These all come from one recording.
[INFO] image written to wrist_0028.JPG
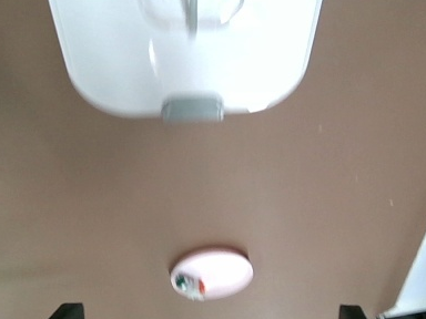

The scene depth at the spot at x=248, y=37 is 40.0 centimetres.
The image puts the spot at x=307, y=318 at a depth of 120.1 centimetres.
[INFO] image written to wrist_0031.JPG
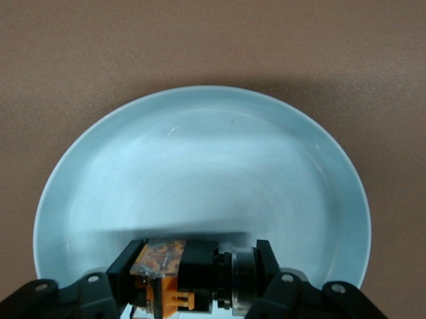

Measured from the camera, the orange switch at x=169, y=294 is 12.1 centimetres away.
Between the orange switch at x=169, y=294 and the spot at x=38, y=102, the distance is 12.1 centimetres.
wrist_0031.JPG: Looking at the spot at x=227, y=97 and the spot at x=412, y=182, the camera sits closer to the spot at x=227, y=97.
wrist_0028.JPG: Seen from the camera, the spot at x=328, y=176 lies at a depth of 78.3 centimetres.
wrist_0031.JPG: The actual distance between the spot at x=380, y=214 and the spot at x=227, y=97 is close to 12.5 centimetres.
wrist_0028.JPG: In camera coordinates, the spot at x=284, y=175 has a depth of 76.7 centimetres.
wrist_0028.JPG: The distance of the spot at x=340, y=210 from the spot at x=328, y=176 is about 11.3 centimetres.
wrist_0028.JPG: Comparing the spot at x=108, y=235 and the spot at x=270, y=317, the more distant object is the spot at x=270, y=317.
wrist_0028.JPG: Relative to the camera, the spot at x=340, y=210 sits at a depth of 85.8 centimetres.
